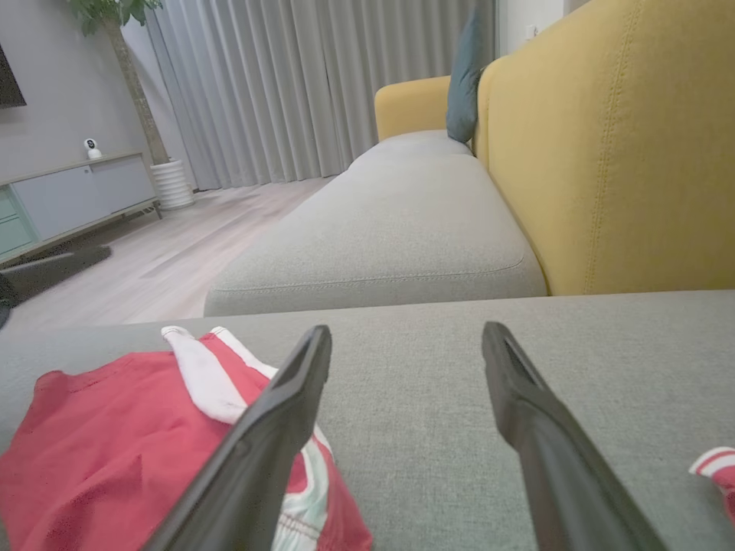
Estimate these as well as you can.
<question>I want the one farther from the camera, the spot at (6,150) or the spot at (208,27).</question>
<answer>The spot at (208,27)</answer>
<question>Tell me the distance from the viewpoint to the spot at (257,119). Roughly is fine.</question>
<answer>3.7 m</answer>
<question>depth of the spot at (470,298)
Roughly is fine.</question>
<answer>0.5 m</answer>
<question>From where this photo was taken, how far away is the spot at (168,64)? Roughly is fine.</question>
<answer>3.7 m</answer>
